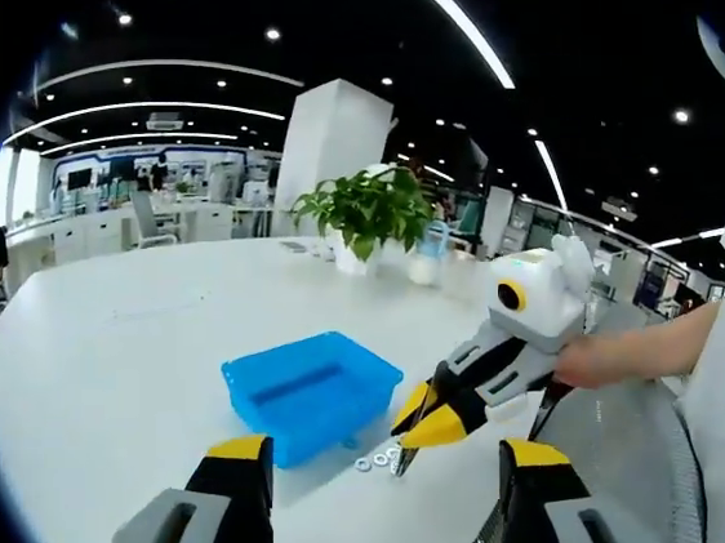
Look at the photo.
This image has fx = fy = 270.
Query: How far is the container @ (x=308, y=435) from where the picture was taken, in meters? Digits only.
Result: 0.197
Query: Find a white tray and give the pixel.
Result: Not in the image
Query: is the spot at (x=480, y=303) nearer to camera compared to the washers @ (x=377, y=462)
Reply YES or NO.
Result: NO
